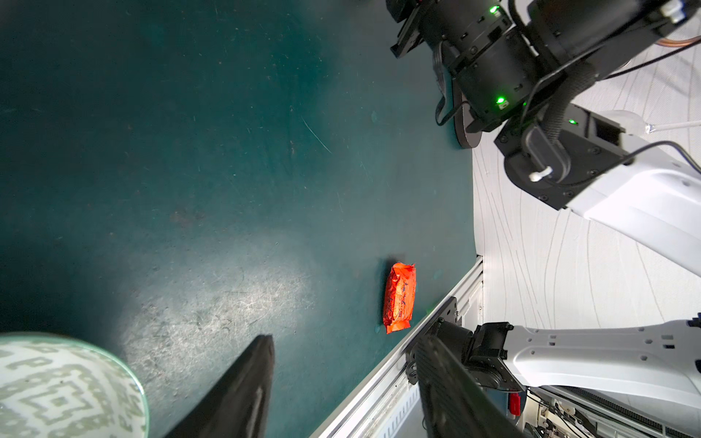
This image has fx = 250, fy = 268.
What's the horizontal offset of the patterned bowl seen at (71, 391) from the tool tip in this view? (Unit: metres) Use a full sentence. Centering the tool tip on the patterned bowl seen at (71, 391) calls for a sideways translation of 0.152 m left.
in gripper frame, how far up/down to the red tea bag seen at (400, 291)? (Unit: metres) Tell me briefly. Shift 0.162 m down.
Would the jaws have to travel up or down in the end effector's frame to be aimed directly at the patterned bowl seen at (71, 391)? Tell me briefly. Move the gripper down.
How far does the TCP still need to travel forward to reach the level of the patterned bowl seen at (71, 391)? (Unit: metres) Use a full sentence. The remaining forward travel before the fingers are even with the patterned bowl seen at (71, 391) is 0.016 m.
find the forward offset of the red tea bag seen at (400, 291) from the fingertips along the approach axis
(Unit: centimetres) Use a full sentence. The remaining forward travel before the fingers are even with the red tea bag seen at (400, 291) is 20.1 cm.
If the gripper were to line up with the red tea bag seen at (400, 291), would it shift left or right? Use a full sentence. For alignment with the red tea bag seen at (400, 291), the direction of travel is right.
